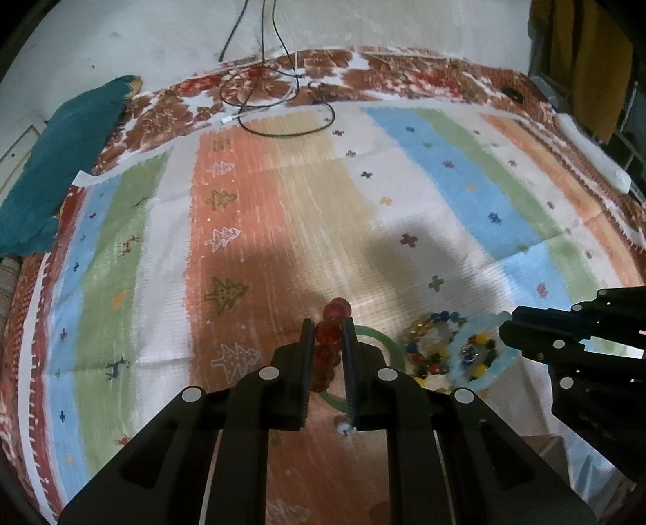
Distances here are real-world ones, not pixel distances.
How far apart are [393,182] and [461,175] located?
12.0cm

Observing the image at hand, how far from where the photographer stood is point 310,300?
21.7 cm

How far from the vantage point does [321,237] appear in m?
0.26

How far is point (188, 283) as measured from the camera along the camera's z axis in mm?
224

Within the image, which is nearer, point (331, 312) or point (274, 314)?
point (331, 312)

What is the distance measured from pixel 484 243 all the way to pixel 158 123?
0.69 m

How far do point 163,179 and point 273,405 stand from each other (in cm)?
39.4

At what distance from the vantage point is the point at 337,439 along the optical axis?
0.15 m

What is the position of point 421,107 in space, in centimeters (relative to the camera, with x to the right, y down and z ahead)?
(22.4, -35.7, 46.4)

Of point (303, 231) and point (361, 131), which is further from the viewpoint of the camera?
point (361, 131)

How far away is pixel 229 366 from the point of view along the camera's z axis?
18.3 centimetres

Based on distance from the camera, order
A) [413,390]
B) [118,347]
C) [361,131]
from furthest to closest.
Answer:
[361,131]
[118,347]
[413,390]

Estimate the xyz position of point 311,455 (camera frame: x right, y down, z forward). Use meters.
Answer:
(-0.009, 0.141, 0.144)

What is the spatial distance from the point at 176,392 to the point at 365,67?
0.80 m

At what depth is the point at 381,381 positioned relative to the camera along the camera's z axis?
0.07 m

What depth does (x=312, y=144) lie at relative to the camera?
353mm

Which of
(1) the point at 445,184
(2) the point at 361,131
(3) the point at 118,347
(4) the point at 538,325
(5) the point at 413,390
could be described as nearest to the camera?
(5) the point at 413,390

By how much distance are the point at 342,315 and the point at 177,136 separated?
1.659 feet

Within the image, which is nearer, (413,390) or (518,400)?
(413,390)

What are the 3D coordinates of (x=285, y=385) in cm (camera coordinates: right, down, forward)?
(-1.2, 3.8, 7.2)

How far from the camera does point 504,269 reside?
22.5 centimetres

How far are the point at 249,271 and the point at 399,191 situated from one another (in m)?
0.20

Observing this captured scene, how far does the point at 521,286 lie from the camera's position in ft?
0.70
